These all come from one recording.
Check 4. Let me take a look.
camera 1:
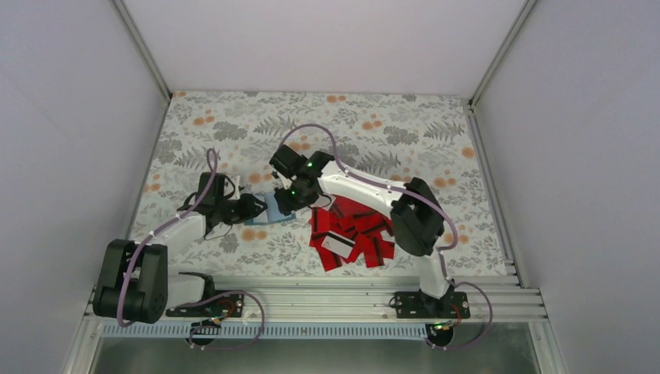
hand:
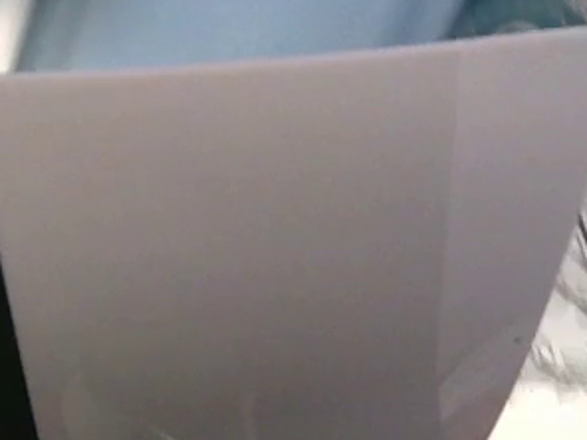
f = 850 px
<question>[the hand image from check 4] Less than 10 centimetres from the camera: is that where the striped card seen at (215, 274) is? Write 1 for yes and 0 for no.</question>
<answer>1</answer>
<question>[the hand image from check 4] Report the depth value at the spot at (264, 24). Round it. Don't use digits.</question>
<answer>Sixteen centimetres</answer>
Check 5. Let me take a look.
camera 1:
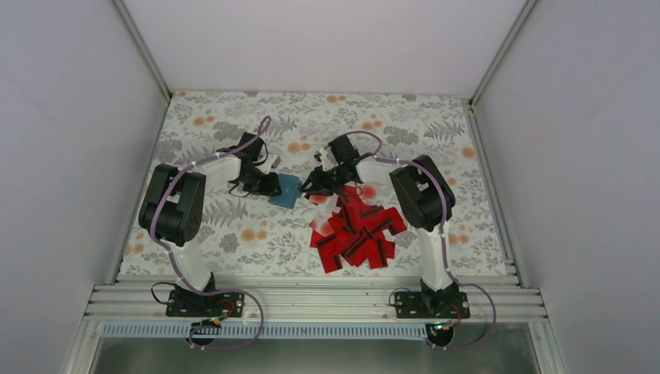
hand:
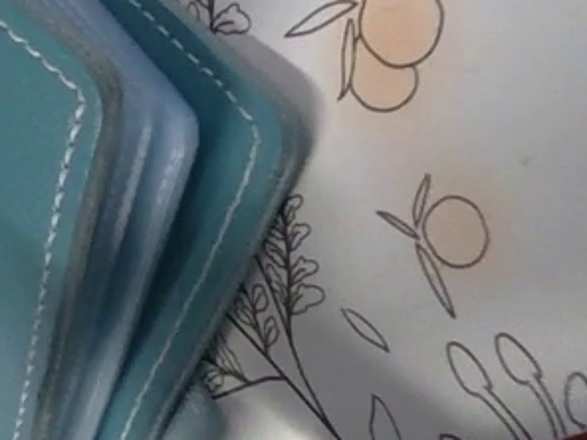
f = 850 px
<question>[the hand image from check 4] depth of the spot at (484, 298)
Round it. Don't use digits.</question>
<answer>Six centimetres</answer>
